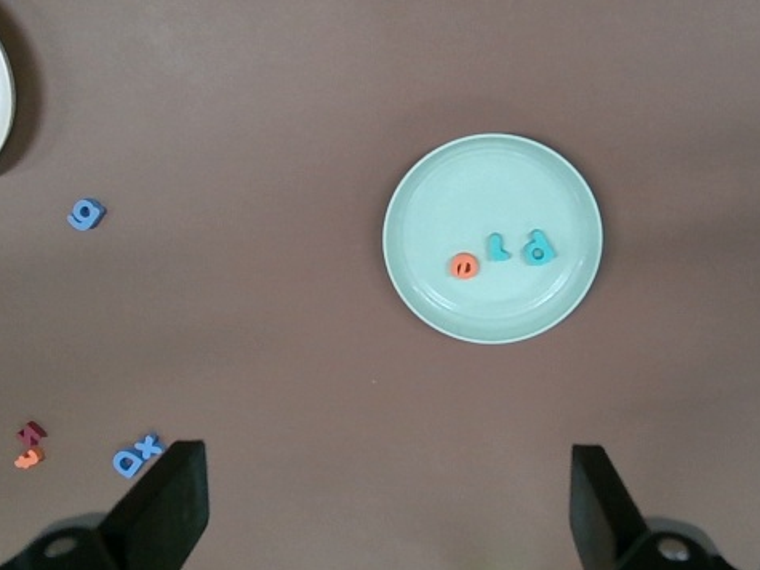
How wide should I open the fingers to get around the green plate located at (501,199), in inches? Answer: About 7.9 inches
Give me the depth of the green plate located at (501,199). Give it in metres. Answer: About 0.572 metres
